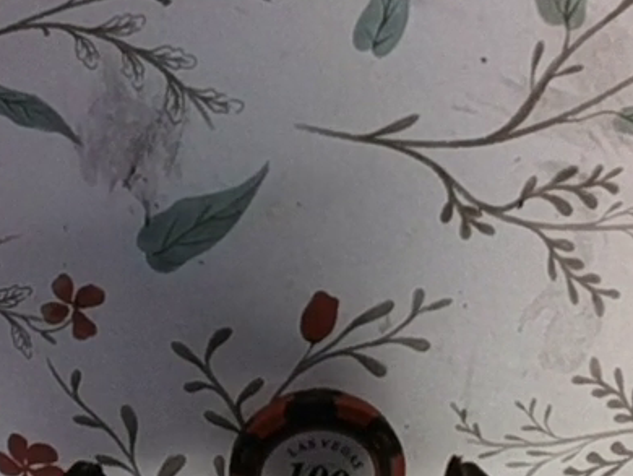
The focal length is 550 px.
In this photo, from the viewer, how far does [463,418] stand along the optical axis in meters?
0.123

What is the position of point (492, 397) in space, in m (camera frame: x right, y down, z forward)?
(0.042, 0.038, 0.123)

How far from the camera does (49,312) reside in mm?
113

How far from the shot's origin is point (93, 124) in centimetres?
10.8

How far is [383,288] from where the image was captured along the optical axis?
118mm

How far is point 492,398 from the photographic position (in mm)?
123

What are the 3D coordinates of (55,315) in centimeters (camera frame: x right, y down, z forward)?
(-5.8, 1.8, 11.3)

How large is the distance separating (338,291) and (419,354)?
0.024m

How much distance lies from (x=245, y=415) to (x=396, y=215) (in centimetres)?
5.5

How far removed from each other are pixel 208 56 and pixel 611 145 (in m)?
0.094

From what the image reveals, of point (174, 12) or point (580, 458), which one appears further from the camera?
point (580, 458)

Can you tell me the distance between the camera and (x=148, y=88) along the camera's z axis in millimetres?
108

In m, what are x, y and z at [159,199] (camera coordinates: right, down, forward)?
(-0.033, -0.008, 0.112)

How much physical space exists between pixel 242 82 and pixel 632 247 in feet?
0.326

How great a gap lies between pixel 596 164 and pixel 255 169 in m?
0.078

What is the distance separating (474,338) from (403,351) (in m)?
0.017

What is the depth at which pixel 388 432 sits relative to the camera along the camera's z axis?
0.390 ft

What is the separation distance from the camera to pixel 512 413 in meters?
0.124

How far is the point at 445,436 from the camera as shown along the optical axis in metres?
0.124
